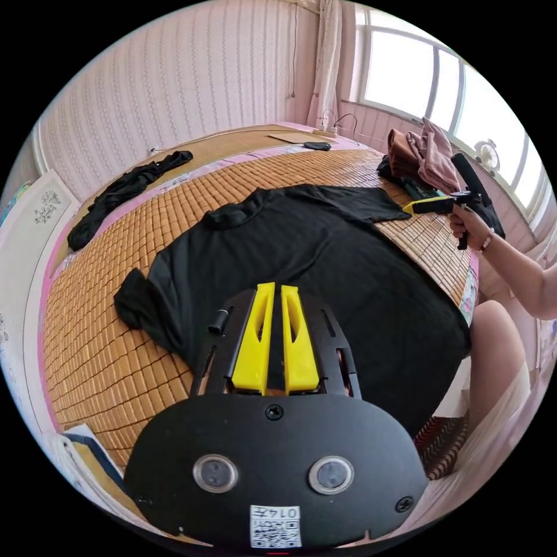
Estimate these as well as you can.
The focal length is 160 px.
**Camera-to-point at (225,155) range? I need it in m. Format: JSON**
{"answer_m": 0.66}

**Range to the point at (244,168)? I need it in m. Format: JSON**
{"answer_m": 0.54}

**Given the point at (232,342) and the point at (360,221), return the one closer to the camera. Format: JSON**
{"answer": "point at (232,342)"}

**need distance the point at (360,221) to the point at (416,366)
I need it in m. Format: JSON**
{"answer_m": 0.36}

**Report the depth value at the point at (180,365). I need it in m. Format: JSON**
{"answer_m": 0.21}

